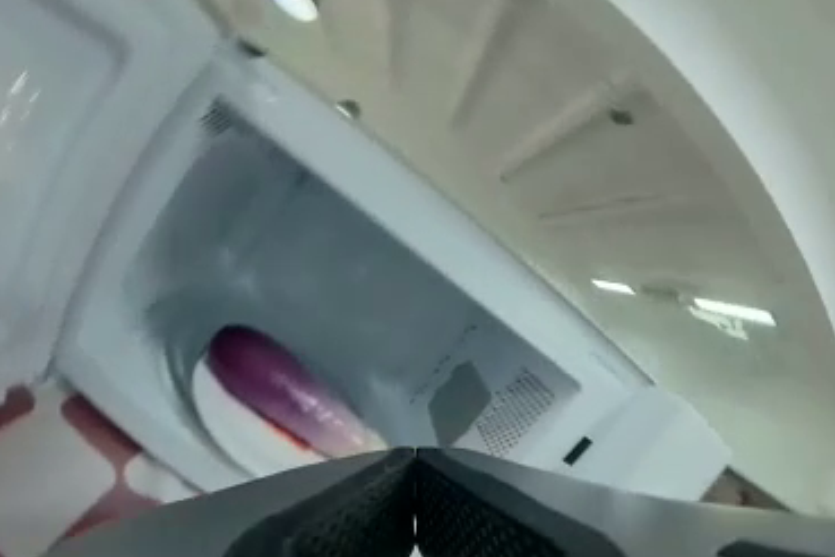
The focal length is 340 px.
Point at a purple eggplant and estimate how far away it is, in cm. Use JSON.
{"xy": [252, 365], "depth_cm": 22.0}
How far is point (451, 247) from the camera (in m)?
0.17
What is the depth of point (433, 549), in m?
0.09
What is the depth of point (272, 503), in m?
0.07
